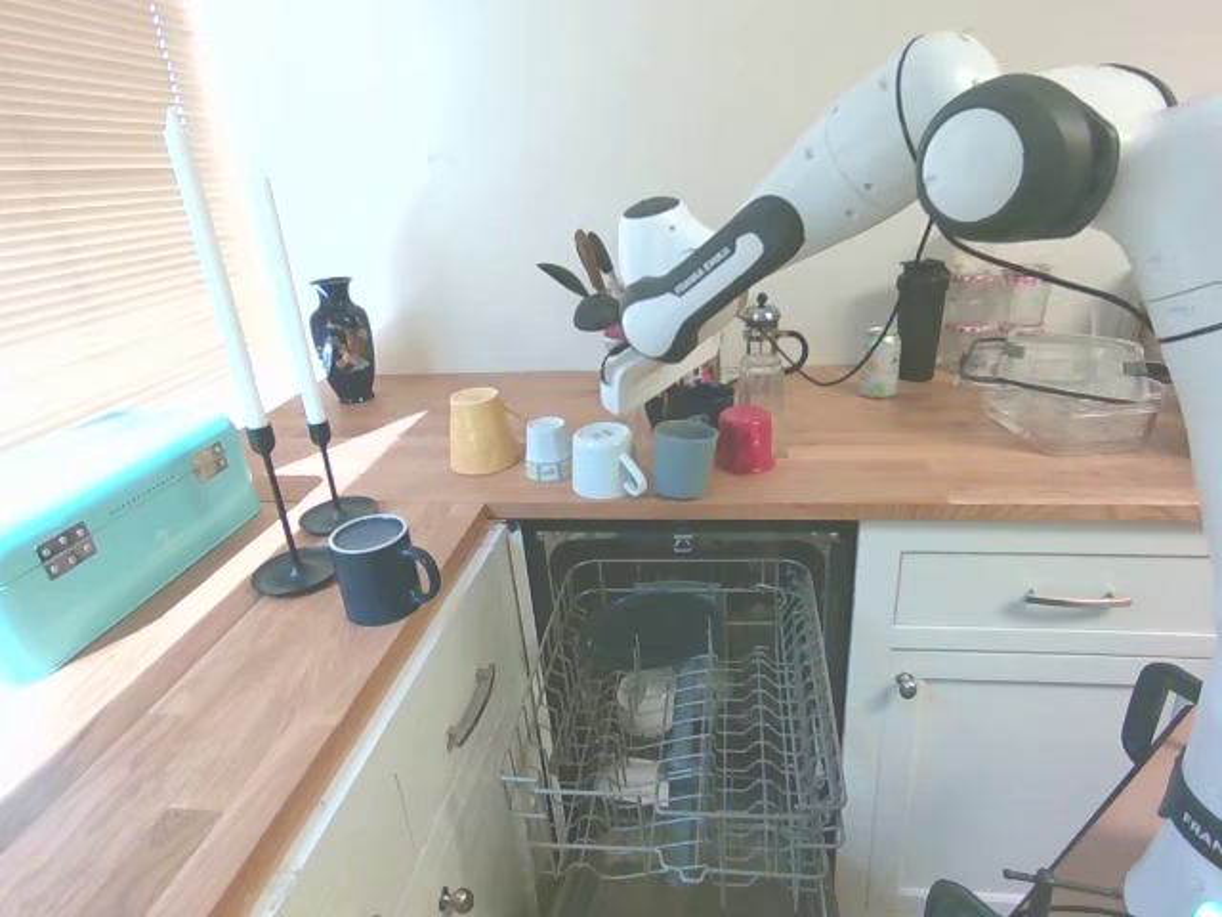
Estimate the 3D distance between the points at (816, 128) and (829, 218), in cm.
7.6
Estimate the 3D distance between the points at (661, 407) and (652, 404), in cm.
1.6
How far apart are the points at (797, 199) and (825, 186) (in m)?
0.026
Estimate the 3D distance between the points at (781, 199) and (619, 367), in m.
0.337
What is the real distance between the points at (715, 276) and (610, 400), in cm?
28.6
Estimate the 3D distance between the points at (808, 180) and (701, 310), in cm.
16.0
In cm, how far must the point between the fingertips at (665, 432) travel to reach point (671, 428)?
1.2
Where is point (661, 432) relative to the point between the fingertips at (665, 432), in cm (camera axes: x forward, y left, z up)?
-2.0, 0.7, -0.1
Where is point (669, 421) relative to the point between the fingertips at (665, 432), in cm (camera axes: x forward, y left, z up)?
-1.5, -0.4, 1.6
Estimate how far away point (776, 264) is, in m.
0.689
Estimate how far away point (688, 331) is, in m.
0.785
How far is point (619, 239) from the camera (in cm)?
89.1
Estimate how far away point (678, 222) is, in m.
0.855
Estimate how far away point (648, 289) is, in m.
0.790
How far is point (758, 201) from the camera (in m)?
0.676
